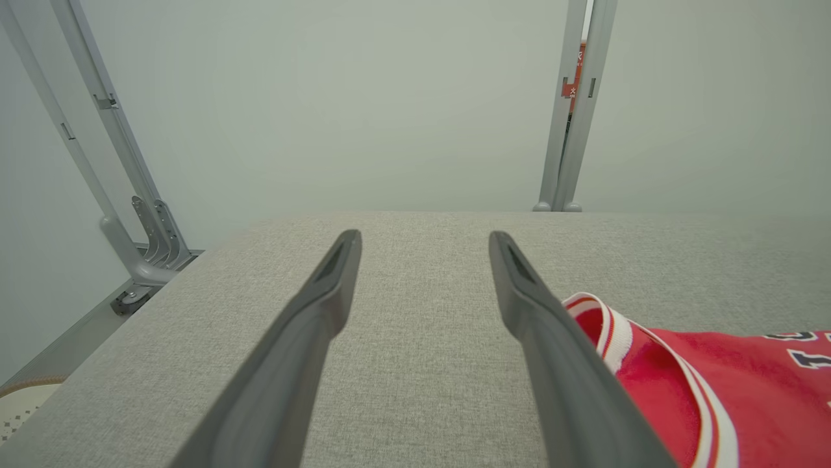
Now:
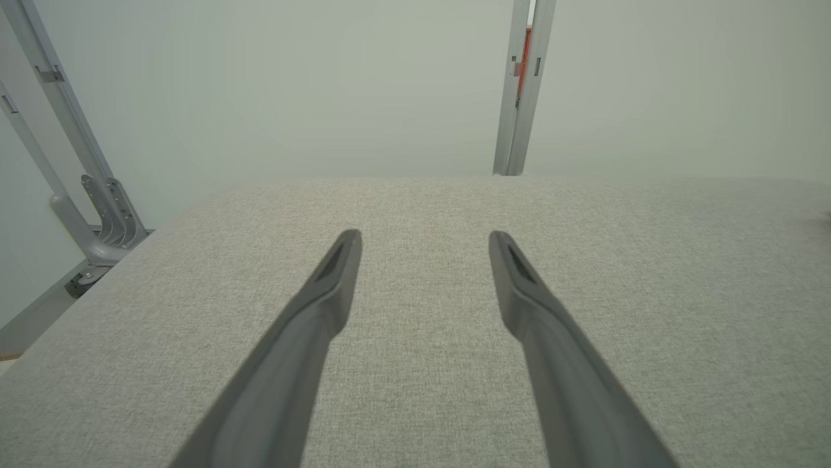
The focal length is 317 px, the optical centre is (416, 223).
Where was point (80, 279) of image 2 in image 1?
[125, 298]
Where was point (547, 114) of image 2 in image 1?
[603, 138]
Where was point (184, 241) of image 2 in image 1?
[208, 286]
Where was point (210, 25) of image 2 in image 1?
[253, 53]
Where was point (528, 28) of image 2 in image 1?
[583, 44]
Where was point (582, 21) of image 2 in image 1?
[646, 38]
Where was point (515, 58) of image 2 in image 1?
[567, 79]
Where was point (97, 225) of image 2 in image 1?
[144, 243]
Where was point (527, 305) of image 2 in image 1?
on the gripper
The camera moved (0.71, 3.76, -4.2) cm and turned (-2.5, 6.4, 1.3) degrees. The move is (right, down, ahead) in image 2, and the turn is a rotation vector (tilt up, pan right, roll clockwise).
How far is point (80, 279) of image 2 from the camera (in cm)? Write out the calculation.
In image 1: (125, 298)
Lens distortion: too large to triangulate
Estimated depth ≈ 70.9 cm
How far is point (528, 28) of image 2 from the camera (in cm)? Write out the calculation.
In image 1: (583, 44)
Lens distortion: small
Corrected for the turn = (583, 44) rotated by (2.5, -6.4, -1.3) degrees = (540, 32)
Shift in x = 540 − 528 = 12 px
Pixels from centre = 540 − 416 = 124 px
Depth = (focal length × move right − pixels from centre × move ahead) / shift = (317 × 0.71 − 124 × (-4.2)) / 12 = (225.07 − (-520.8)) / 12 = 745.87 / 12 = 62.2 cm
